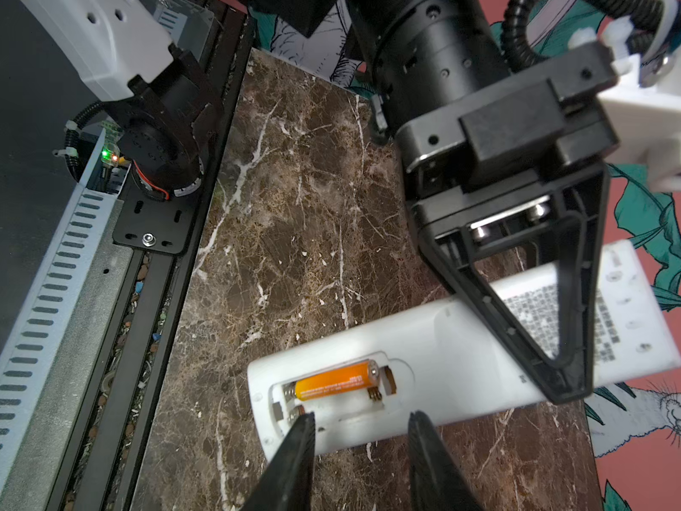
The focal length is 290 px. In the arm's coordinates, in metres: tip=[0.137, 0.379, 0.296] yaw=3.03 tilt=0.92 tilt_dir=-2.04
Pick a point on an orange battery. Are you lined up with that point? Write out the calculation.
Orange battery: at (356, 377)
Spot straight below the gripper: (255, 398)
Gap right in the image ≈ 0.011 m
Gap up in the image ≈ 0.015 m
Image right, in the arm's axes = (cos(yaw), sin(yaw)) = (cos(3.03), sin(3.03)) = (-0.994, 0.111)
Image up, in the arm's axes = (-sin(yaw), cos(yaw)) = (-0.111, -0.994)
Move = gap right × image right + gap up × image up = 0.011 × (-0.994, 0.111) + 0.015 × (-0.111, -0.994) = (-0.013, -0.014) m
Goal = tip + move = (0.137, 0.379) + (-0.013, -0.014) = (0.124, 0.365) m
Distance to move = √((-0.013)² + (-0.014)²) = 0.019 m
Lined up (within 0.02 m)? 0.019 < 0.02, so yes
